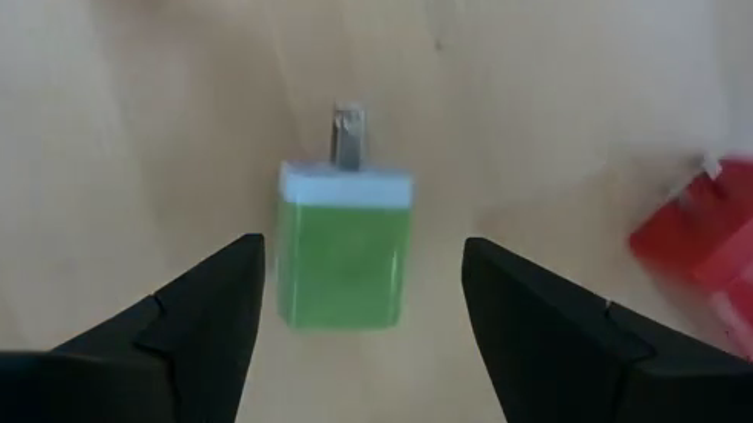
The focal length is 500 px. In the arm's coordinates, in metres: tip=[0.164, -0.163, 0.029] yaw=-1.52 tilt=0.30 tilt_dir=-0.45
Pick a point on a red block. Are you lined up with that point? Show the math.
Red block: pixel (726, 258)
Where the gripper would land: (347, 240)
Gap right in the image ~ 0.113 m
Gap up in the image ~ -0.010 m
Image right, in the arm's axes = (cos(yaw), sin(yaw)) = (cos(-1.52), sin(-1.52)) = (0.051, -0.999)
Image up, in the arm's axes = (-sin(yaw), cos(yaw)) = (0.999, 0.051)
Move = gap right * image right + gap up * image up = 0.113 * (0.051, -0.999) + (-0.010) * (0.999, 0.051) = (-0.004, -0.113) m
New position = tip + move = (0.164, -0.163) + (-0.004, -0.113) = (0.160, -0.276) m
Distance to move = sqrt((-0.004)**2 + (-0.113)**2) = 0.113 m
Lined up (within 0.02 m)? 0.113 >= 0.02, so no
